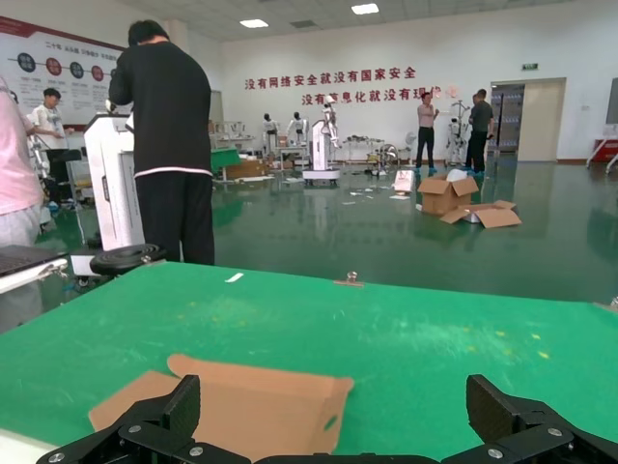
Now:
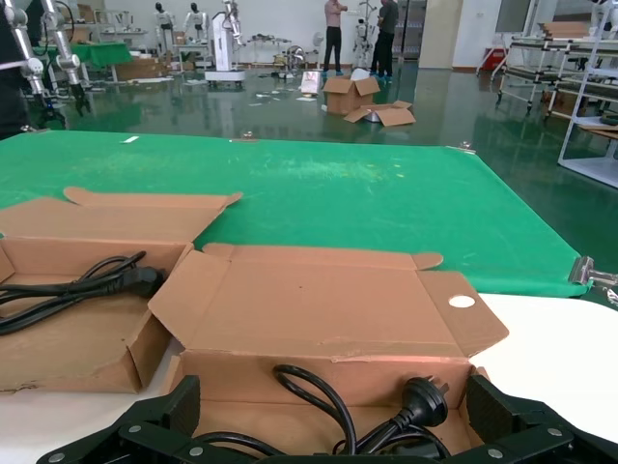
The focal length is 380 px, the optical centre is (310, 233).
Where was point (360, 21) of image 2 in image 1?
[453, 120]
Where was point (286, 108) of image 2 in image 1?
[379, 207]
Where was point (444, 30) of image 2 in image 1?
[544, 124]
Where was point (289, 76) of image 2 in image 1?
[382, 174]
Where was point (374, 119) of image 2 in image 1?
[473, 220]
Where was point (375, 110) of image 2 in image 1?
[474, 211]
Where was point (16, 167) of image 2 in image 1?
[131, 313]
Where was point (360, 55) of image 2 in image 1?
[454, 151]
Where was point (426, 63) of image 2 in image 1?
[526, 156]
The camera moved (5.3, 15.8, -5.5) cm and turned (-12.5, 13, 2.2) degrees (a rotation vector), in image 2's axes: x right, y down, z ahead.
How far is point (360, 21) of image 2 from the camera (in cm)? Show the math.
In image 1: (453, 120)
Lens distortion: small
Without the rotation = (453, 120) rotated by (12.5, -13, -2.2) degrees = (363, 27)
Parallax in y = 27 - 21 = 6 px, too small to triangulate
Depth ~ 641.2 cm
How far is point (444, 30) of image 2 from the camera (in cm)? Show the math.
In image 1: (544, 124)
Lens distortion: small
Without the rotation = (544, 124) rotated by (12.5, -13, -2.2) degrees = (447, 37)
Parallax in y = 37 - 30 = 7 px, too small to triangulate
Depth ~ 629.4 cm
